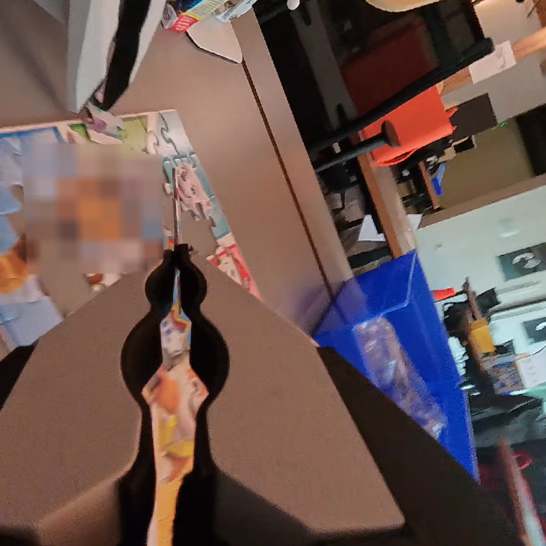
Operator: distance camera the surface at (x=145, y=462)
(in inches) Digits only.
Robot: 2.7
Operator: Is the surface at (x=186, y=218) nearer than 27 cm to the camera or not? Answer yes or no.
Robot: No.
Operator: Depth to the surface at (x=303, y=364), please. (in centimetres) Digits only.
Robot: 9.4
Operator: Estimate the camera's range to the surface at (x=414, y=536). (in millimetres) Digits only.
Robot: 66
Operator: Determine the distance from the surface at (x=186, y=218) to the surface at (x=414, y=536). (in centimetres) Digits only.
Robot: 31.5
